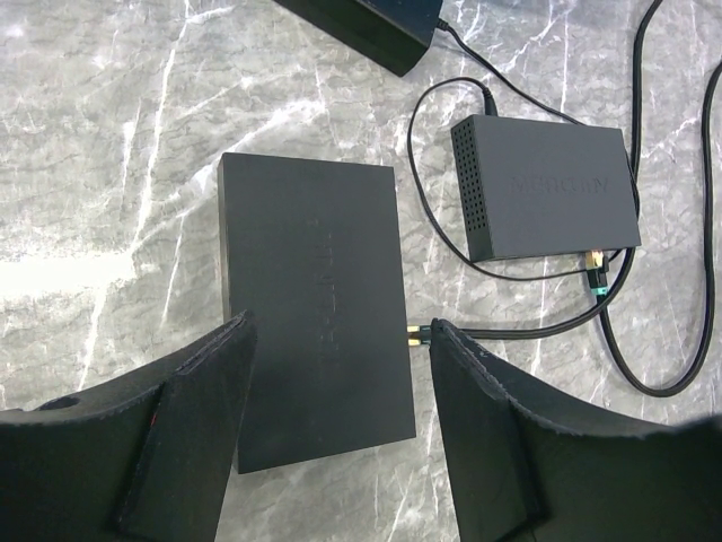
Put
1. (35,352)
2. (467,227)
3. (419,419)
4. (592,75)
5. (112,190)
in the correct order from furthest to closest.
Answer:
(592,75)
(467,227)
(419,419)
(112,190)
(35,352)

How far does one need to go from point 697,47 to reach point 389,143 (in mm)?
433

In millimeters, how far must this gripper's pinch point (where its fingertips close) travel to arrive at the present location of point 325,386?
92

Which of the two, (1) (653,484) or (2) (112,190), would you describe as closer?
(1) (653,484)

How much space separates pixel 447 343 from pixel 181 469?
7.3 cm

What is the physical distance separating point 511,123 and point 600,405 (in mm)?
231

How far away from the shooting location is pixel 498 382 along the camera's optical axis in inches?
3.58

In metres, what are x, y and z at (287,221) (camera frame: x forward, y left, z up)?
(0.232, 0.038, 0.027)

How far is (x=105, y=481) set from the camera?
0.063m

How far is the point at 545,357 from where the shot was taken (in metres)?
0.330

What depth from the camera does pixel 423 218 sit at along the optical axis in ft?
0.982

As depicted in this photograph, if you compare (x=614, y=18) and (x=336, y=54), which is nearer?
(x=336, y=54)

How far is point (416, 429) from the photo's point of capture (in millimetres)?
277

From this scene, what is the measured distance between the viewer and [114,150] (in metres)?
0.224

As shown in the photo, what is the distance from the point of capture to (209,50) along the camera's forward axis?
0.827ft

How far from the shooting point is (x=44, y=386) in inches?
7.86

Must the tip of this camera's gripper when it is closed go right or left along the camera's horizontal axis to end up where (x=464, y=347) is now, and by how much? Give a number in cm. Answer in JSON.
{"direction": "right", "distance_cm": 3.3}

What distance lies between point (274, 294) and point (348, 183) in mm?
76

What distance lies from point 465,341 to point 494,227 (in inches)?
7.42

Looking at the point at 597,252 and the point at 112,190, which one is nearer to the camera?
the point at 112,190

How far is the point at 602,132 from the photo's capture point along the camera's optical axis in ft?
1.157

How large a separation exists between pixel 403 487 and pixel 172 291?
17.8 cm

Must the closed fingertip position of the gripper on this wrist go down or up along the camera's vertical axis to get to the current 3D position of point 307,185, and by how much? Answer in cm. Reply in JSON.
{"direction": "up", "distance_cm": 6.5}

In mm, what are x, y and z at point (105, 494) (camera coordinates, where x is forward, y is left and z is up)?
(64, 37, -32)

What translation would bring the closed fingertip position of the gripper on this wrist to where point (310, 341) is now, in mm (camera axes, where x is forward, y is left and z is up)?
(80, 19, -17)

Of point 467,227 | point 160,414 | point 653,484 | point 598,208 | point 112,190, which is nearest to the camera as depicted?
point 653,484

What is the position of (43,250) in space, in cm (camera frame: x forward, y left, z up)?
(20.6, 14.9, 1.1)
